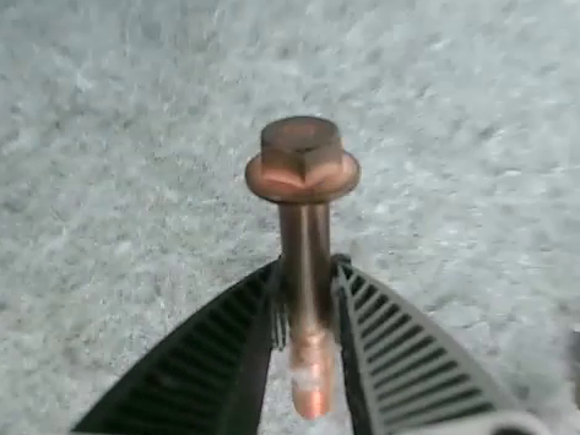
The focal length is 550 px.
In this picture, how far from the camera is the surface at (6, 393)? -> 9.5in
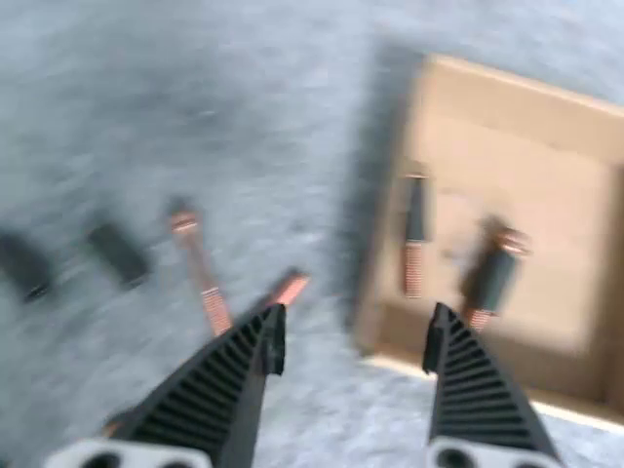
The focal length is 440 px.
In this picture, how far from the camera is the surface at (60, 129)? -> 9.4in
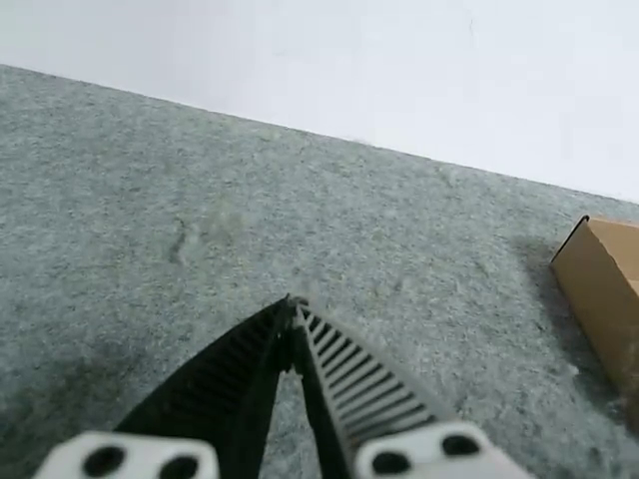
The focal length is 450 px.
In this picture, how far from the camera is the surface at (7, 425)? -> 7.4in
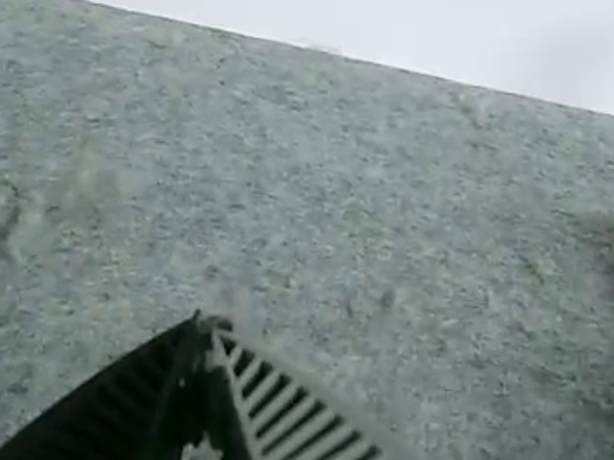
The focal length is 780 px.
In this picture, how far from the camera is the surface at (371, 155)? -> 15.1in
